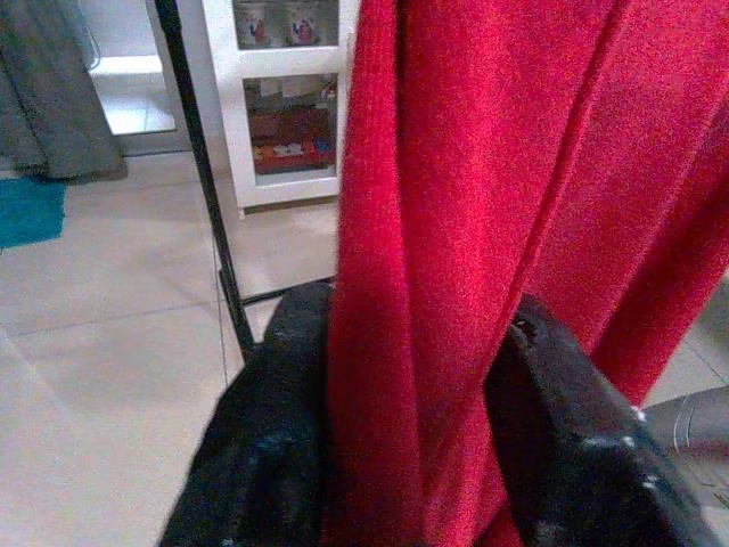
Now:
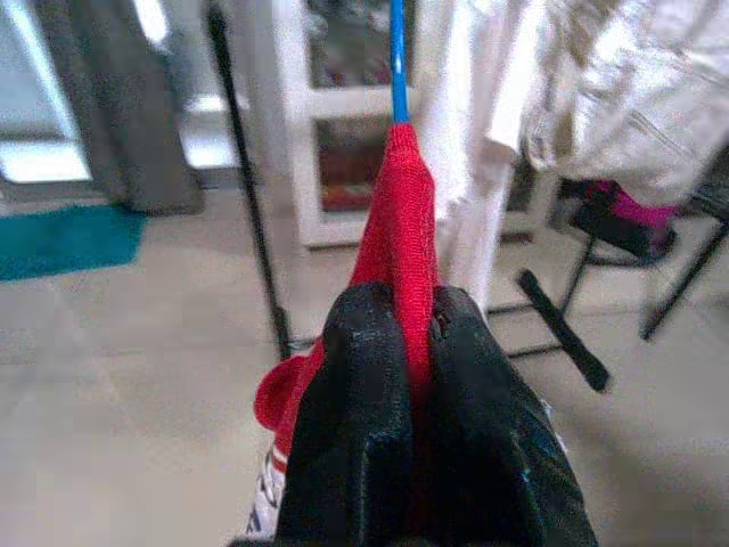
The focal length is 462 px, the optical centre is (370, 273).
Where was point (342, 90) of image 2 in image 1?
[270, 50]
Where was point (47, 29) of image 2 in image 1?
out of view
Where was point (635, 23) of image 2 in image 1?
out of view
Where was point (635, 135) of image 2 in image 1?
hidden
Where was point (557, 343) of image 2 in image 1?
hidden
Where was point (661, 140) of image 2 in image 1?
hidden
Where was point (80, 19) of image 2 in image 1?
out of view
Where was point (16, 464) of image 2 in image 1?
out of view
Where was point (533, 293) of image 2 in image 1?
hidden
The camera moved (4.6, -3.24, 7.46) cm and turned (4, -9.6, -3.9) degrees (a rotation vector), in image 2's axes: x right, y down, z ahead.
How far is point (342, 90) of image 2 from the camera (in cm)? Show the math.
In image 1: (270, 50)
Lens distortion: small
Without the rotation = (270, 50) rotated by (-4, 9.6, 3.9) degrees = (364, 89)
Shift in x = 364 − 342 = 22 px
Pixels from centre = 364 − 370 = -6 px
Depth = (focal length × move right − pixels from centre × move ahead) / shift = (462 × 4.6 − (-6) × 7.46) / 22 = (2125.2 − (-44.76)) / 22 = 2169.96 / 22 = 98.6 cm
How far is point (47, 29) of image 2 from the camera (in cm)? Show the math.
In image 1: out of view, so can't triangulate
Depth ≈ 101.2 cm
